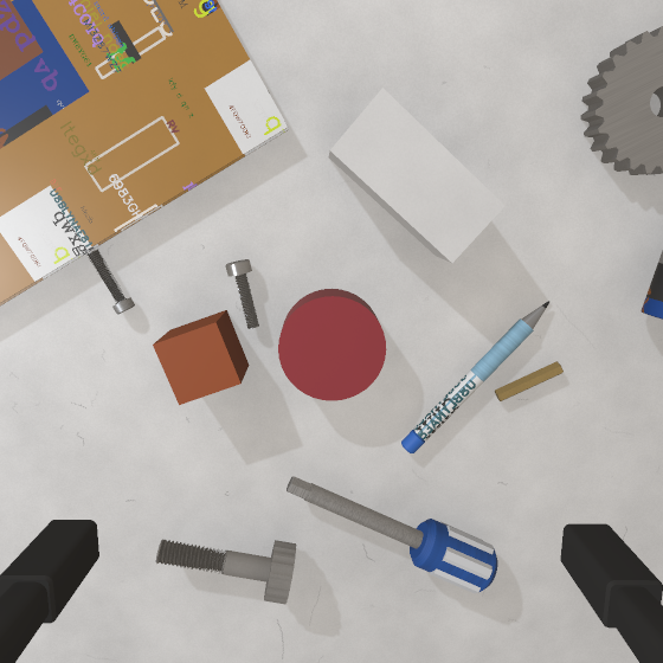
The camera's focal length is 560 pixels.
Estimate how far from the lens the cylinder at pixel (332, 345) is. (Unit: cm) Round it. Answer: 25 cm.
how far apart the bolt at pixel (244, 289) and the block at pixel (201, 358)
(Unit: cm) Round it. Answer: 4 cm.
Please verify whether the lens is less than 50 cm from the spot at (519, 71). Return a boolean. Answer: True
